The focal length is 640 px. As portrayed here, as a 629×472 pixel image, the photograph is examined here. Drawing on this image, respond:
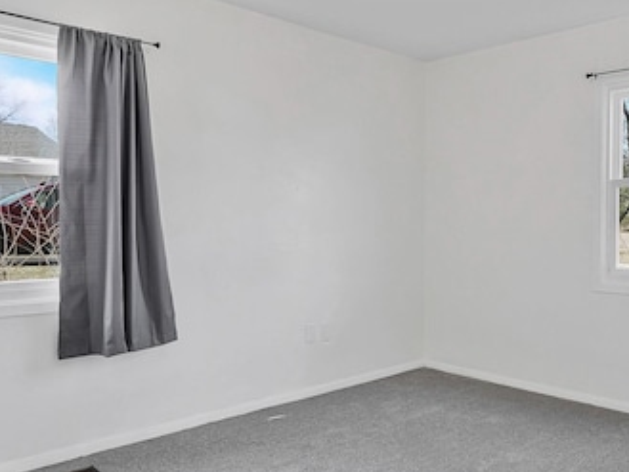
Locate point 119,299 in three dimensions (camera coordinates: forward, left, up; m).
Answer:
(3.25, 0.94, -0.30)

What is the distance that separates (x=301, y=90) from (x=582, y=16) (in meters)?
1.83

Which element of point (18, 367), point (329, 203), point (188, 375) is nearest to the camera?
point (18, 367)

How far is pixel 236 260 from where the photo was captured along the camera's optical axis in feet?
12.9

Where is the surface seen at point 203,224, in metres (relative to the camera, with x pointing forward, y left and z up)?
(3.76, 0.63, 0.07)

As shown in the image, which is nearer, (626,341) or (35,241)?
(35,241)

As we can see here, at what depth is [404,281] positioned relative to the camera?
4.97m

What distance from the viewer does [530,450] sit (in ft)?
10.7

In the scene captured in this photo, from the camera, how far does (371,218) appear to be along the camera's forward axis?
186 inches

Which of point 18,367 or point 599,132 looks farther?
point 599,132

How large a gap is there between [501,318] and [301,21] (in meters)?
2.46

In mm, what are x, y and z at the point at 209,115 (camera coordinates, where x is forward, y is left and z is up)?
(3769, 603, 704)

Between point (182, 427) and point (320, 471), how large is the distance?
97 cm

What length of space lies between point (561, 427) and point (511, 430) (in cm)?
30

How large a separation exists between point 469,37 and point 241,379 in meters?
2.70

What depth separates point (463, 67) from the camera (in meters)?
4.75

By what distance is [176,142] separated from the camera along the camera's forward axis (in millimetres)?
3628

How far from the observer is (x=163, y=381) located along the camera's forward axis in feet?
11.9

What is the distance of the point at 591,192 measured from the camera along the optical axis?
3988mm

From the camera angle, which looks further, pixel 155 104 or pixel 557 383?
pixel 557 383

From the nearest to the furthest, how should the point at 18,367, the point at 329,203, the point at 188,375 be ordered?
the point at 18,367, the point at 188,375, the point at 329,203

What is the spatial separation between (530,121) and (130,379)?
300cm

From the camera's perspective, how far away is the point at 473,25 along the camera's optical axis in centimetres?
405
